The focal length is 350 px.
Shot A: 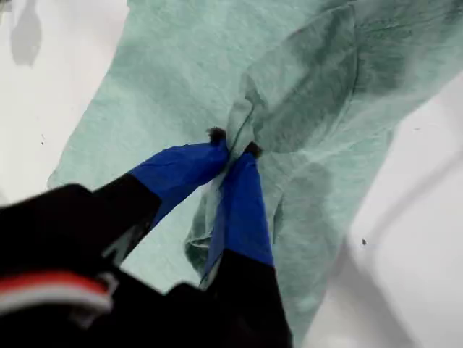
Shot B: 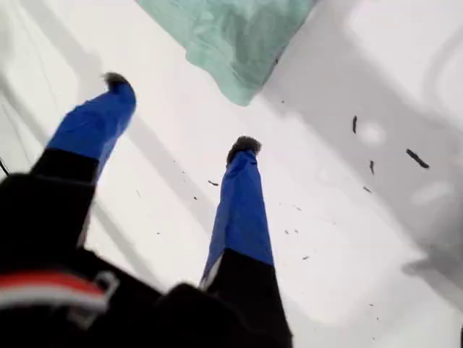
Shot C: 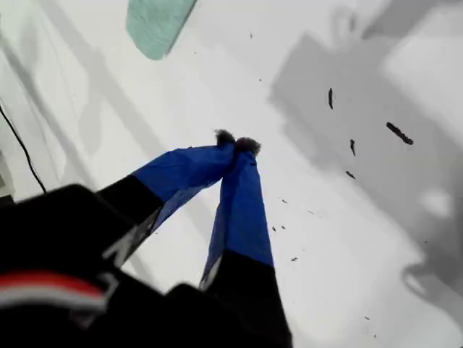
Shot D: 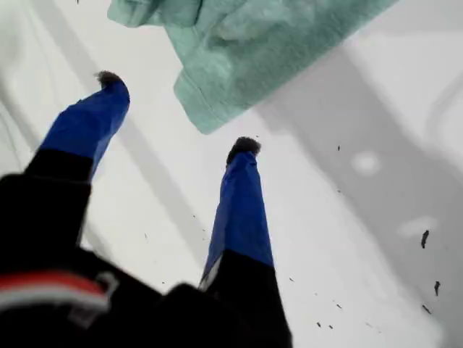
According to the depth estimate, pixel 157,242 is 345 mm from the camera.
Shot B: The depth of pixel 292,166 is 253 mm.
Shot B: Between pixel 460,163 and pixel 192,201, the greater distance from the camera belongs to pixel 192,201.
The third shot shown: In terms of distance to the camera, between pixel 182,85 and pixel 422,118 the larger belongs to pixel 182,85.
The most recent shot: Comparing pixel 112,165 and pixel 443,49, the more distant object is pixel 112,165.
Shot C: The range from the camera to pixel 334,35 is 188 mm.
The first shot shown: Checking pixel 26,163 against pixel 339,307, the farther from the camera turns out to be pixel 26,163.
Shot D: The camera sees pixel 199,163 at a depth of 267 mm.
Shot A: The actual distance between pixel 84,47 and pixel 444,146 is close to 264 mm.
